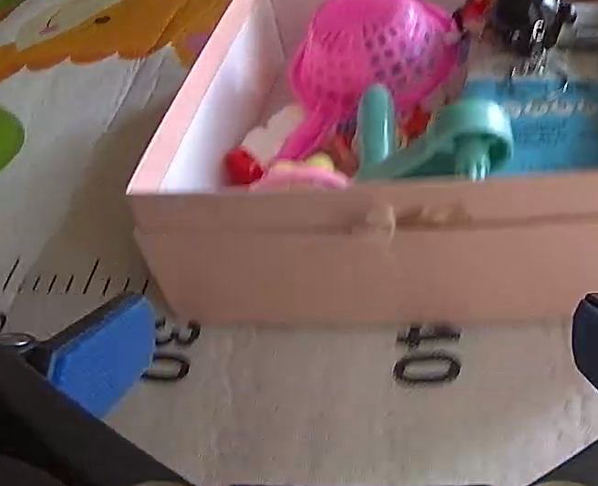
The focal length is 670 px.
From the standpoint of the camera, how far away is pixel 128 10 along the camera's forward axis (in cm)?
51.5

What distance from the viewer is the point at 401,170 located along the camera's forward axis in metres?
0.23

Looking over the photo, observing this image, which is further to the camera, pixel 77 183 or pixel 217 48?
pixel 77 183

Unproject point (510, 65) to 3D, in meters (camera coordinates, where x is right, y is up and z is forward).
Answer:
(0.087, 0.072, 0.263)

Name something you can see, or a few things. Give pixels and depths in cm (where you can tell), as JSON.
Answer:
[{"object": "red cap", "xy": [242, 164]}, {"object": "red dress", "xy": [477, 11], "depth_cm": 28.5}]

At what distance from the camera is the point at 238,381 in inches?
9.77

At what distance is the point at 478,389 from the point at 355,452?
0.151 feet

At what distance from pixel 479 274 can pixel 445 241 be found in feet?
0.06

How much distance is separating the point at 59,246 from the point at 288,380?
0.15 meters

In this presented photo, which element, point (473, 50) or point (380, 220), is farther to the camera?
point (473, 50)

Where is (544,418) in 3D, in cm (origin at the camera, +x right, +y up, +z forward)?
(7.8, -5.9, 20.8)

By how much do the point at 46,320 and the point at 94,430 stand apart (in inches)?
9.30

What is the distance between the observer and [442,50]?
0.29 meters

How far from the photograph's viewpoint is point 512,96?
0.25 m

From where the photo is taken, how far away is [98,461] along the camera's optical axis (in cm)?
6.8

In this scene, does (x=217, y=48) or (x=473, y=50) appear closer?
(x=473, y=50)

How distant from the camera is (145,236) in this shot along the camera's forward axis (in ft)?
0.78

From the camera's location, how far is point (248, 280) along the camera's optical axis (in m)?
0.24
